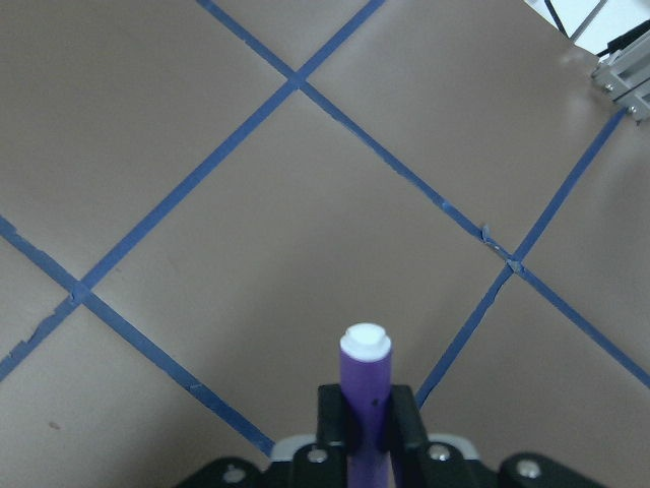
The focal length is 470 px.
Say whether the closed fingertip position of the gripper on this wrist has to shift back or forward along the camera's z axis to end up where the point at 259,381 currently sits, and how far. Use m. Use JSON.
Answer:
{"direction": "forward", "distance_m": 0.182}

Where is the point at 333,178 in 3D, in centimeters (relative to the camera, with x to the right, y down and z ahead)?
(0.5, -5.6, 38.9)

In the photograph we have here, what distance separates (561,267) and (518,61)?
20.3cm

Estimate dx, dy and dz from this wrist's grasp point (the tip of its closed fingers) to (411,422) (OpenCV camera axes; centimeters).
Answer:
(1.1, -0.9, -3.1)

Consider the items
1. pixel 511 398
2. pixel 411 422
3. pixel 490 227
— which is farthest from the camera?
pixel 490 227

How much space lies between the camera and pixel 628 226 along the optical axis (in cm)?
44.1

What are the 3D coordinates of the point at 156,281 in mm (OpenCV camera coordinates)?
(-124, 26, 342)

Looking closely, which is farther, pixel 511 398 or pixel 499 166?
pixel 499 166

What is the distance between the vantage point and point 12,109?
0.347 meters

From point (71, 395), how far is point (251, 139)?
226 millimetres

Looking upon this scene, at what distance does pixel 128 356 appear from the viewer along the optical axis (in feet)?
1.075

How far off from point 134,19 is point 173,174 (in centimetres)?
13.6

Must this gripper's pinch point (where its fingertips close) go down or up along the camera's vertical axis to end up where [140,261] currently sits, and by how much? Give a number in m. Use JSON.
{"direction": "up", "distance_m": 0.046}

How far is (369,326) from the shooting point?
146 mm

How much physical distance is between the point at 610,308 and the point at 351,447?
0.391 metres

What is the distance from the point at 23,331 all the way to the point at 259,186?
0.632ft

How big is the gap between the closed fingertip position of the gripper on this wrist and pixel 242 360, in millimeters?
199

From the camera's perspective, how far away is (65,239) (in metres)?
0.335

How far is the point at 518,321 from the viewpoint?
0.396m

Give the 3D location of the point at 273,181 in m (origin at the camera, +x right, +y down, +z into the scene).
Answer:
(-0.043, -0.052, 0.377)

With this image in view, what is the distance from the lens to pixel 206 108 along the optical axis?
0.379 meters

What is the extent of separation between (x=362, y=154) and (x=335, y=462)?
12.48 inches

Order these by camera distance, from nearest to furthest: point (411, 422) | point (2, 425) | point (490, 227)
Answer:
point (411, 422), point (2, 425), point (490, 227)

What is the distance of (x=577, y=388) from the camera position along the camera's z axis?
394 mm

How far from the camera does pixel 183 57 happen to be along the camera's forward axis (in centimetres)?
38.4

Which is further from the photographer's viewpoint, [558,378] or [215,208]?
[558,378]

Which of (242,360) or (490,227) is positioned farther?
(490,227)
